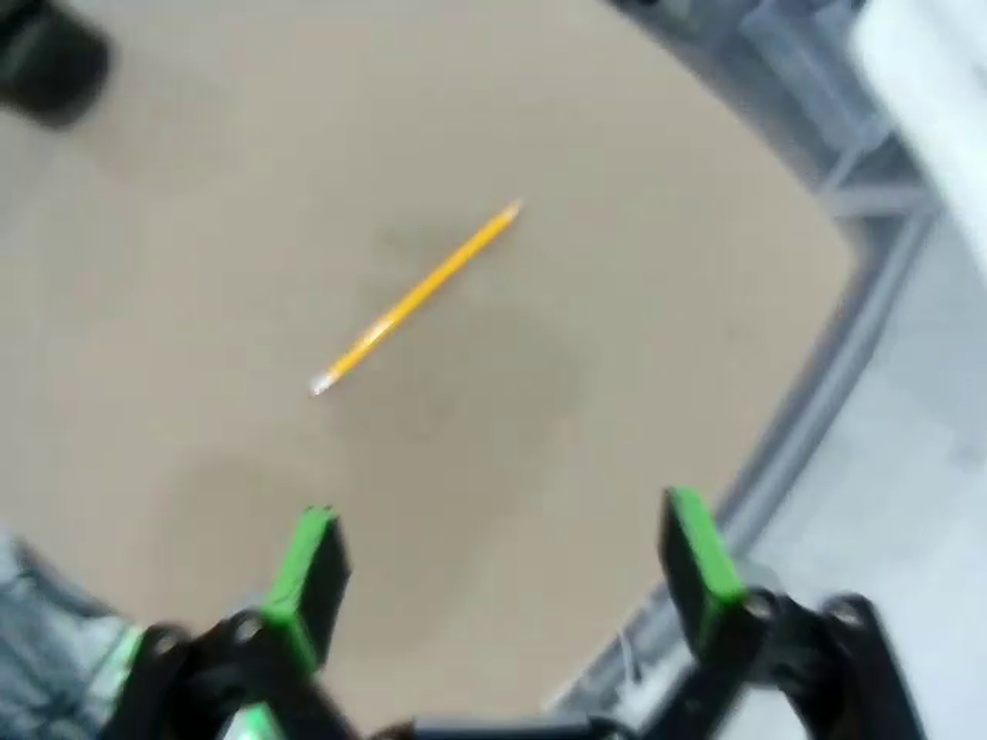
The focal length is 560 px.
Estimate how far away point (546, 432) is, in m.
0.376
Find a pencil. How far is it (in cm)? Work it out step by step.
Pixel: (418, 298)
Edge pixels: (312, 392), (520, 204)
Apparent span = √((520 − 312)² + (392 − 204)²) = 280 px
Physical span ≈ 17.8 cm
Depth = focal length × physical span ÷ apparent span = 560 × 17.8 ÷ 280 = 35.6 cm
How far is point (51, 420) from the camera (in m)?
0.305
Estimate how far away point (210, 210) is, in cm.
30.7
